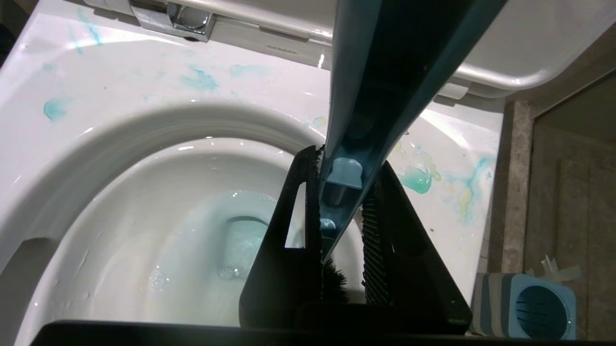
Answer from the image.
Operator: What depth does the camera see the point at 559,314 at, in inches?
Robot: About 19 inches from the camera.
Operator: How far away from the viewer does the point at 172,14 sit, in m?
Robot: Maybe 0.23 metres.
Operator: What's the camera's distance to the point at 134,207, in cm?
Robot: Roughly 29 centimetres from the viewpoint.
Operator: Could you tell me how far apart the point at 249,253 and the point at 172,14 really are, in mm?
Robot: Just about 266 millimetres.
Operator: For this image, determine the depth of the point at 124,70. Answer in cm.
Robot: That's 24 centimetres.
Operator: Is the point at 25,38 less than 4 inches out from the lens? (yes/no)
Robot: no
